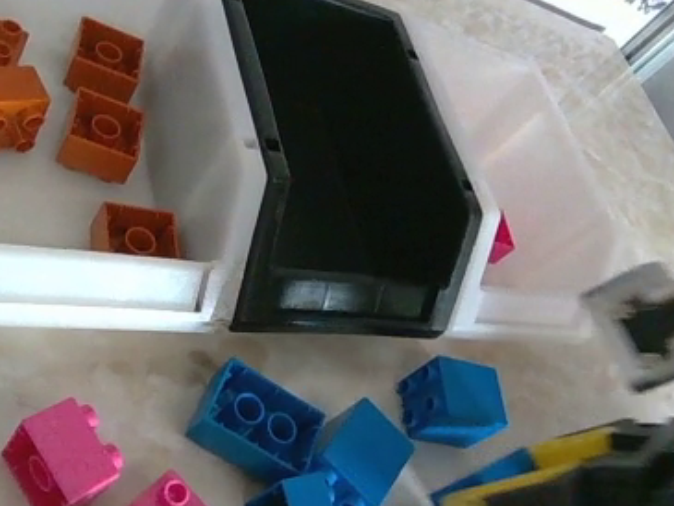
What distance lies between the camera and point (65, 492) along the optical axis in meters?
0.22

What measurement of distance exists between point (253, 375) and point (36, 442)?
3.70 inches

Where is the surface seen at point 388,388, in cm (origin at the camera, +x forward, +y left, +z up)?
(36.7, -2.6, -6.9)

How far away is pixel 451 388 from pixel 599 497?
0.11 meters

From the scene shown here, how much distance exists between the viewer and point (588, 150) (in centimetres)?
65.7

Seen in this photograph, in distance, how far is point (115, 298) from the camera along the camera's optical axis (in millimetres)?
267

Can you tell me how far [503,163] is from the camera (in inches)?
19.44

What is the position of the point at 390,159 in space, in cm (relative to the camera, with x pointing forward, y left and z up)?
(39.8, -2.9, 5.0)

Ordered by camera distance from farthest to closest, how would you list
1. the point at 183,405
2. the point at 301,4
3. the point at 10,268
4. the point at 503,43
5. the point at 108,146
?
the point at 503,43
the point at 301,4
the point at 108,146
the point at 183,405
the point at 10,268

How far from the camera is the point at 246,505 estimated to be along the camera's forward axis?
28.6cm

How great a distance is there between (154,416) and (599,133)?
545 mm

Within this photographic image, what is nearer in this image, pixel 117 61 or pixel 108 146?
pixel 108 146

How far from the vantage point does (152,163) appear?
353 mm

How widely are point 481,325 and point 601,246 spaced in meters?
0.10

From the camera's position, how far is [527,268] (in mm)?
469

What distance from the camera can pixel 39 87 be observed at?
30.3 centimetres

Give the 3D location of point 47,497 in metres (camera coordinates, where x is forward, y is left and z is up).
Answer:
(0.240, 0.098, -0.083)

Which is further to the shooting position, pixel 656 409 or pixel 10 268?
pixel 656 409

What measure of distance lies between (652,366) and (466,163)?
158 millimetres

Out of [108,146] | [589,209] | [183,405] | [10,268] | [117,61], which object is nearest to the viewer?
[10,268]

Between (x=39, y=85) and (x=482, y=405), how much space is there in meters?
0.25

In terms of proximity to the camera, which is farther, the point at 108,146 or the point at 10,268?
the point at 108,146

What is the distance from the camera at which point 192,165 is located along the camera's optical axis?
31.6 centimetres
